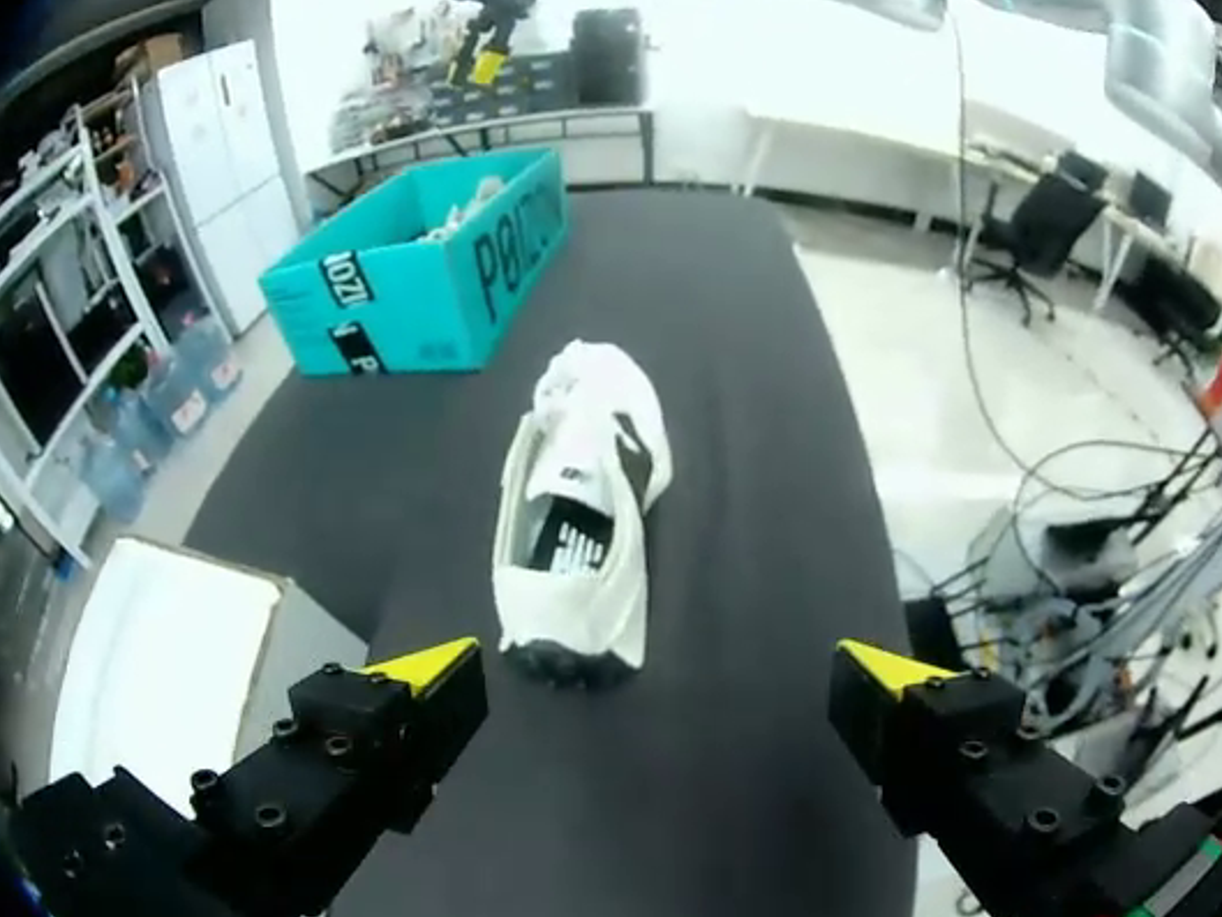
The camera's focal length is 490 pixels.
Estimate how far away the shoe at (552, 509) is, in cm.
29.5
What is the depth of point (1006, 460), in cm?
144.2
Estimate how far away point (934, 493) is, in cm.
134.8
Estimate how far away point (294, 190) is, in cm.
218.8
